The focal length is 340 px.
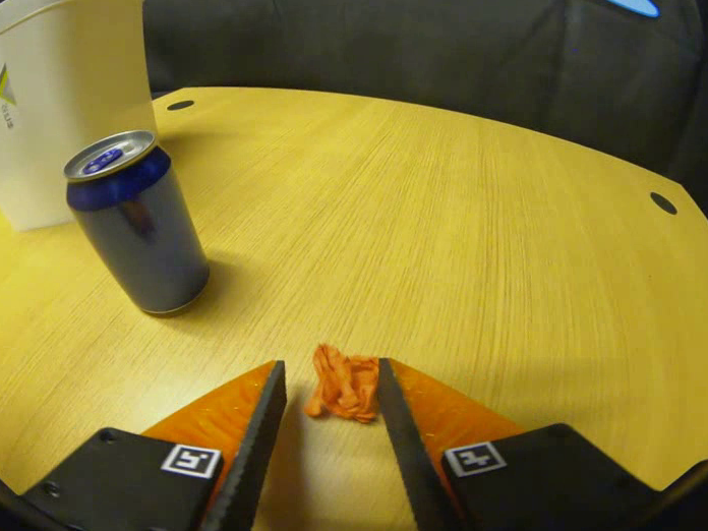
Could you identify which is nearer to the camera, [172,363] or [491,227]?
[172,363]

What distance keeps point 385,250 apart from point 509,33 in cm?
61.6

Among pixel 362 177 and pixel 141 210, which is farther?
pixel 362 177

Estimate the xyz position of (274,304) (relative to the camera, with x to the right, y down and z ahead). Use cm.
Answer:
(-4.8, 2.7, 19.6)

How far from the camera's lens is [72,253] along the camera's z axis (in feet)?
0.713

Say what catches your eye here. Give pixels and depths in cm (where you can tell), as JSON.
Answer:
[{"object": "garbage bin", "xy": [42, 104]}, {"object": "crumpled paper", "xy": [342, 384], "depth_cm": 15.0}, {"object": "worktop", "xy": [459, 205], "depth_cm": 28.3}]

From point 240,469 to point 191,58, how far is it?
34.52 inches

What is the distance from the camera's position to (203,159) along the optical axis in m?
0.337

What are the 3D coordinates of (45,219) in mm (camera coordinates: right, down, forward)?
(-323, -54, 236)

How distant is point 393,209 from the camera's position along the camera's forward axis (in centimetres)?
27.5

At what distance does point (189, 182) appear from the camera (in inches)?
11.73

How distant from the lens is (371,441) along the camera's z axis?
0.138 metres

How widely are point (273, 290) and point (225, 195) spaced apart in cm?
13.4

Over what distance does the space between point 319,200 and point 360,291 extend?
0.112 metres

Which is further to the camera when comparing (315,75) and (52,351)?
(315,75)

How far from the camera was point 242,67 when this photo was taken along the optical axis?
63.6 cm

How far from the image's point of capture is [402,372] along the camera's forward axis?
0.437 ft

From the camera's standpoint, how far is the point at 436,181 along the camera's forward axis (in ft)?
1.023
